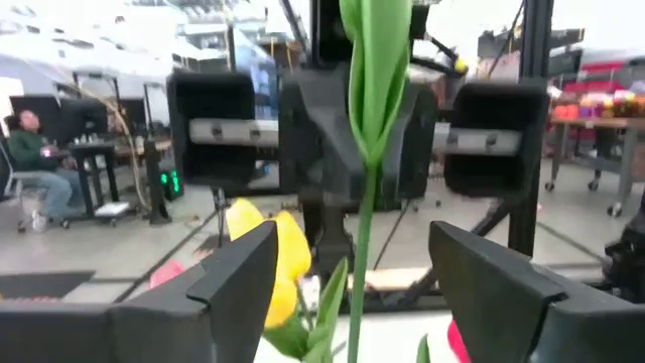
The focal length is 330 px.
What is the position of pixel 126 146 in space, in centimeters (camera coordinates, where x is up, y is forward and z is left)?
(49.2, 415.2, 255.0)

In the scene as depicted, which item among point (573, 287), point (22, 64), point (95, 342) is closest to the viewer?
point (95, 342)

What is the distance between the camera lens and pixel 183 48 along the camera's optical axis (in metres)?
5.02

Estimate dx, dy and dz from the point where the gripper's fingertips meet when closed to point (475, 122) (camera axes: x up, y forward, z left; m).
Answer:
(0.051, 0.058, -0.067)

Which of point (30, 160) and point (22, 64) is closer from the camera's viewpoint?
point (30, 160)

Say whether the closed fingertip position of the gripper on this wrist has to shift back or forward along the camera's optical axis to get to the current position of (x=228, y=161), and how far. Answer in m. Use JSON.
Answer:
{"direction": "forward", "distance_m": 0.069}

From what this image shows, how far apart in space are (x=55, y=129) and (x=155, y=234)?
1720 millimetres

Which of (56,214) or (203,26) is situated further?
(203,26)

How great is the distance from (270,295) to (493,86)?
14.0cm

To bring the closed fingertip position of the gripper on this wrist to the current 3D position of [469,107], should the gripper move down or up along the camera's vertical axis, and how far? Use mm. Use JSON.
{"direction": "up", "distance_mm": 58}

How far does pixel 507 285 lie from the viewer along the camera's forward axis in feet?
0.23

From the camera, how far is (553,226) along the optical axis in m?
3.37

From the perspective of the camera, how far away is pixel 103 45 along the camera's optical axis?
4.72 m

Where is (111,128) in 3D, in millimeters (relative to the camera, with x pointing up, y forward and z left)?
(714, 4087, 2704)

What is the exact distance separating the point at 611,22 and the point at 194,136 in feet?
21.38

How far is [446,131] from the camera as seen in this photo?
17.2 cm

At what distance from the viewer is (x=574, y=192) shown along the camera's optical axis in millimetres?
4526

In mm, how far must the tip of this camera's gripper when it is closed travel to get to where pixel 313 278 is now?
590

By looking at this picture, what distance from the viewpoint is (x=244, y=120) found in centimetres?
17.2

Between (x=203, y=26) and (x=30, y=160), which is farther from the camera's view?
(x=203, y=26)

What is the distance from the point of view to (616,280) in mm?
671

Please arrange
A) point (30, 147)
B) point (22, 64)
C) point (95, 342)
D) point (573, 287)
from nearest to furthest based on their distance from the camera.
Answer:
point (95, 342) → point (573, 287) → point (30, 147) → point (22, 64)

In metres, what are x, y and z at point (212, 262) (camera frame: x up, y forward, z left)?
(-0.018, 0.076, 0.026)

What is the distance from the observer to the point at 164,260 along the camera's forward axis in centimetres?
302.2

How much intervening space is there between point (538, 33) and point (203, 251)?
3206 mm

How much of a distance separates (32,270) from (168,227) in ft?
4.11

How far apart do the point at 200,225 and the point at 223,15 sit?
3236 mm
